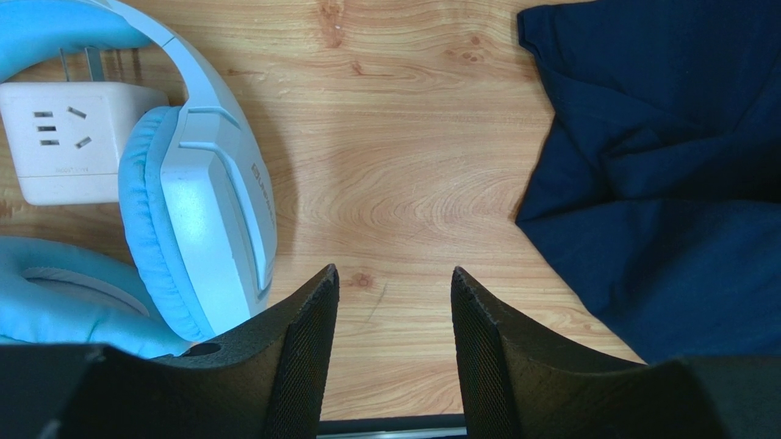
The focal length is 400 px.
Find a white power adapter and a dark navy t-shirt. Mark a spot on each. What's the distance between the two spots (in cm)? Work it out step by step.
White power adapter: pixel (69, 119), depth ≈ 18.3 cm
Dark navy t-shirt: pixel (649, 215), depth ≈ 28.5 cm
Difference across the image ≈ 33.9 cm
Depth difference = 28.5 − 18.3 = 10.2 cm
Straight-line distance = √(difference across the image² + depth difference²) = √(33.9² + 10.2²) = 35.4 cm
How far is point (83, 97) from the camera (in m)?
0.181
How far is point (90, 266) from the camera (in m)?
0.232
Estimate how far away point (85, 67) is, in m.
0.227
